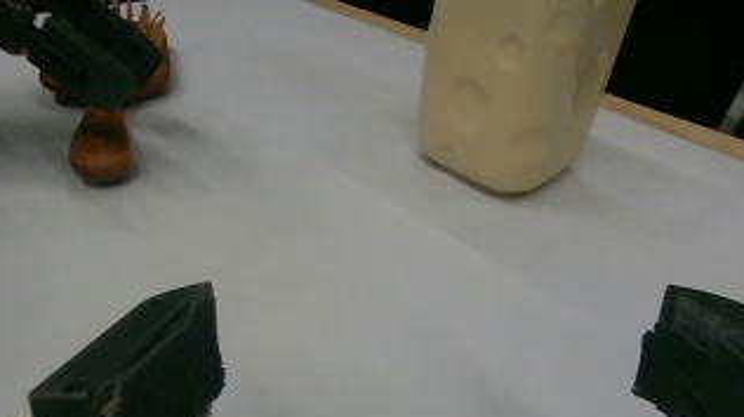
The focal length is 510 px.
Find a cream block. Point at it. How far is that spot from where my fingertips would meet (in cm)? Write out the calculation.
Where the fingertips would meet: at (421, 312), depth ≈ 11.2 cm
Cream block: at (521, 53), depth ≈ 23.6 cm
Forward = object depth - fingertip depth = 23.6 - 11.2 = 12.4 cm
Right of the fingertips ≈ 5.6 cm
Down from the fingertips ≈ -11.2 cm
Straight-line distance = √(forward² + right² + down²) = √(12.4² + 5.6² + (-11.2)²) = 17.6 cm
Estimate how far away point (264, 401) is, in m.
0.177
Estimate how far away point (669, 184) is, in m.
0.319
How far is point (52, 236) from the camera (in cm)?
23.6
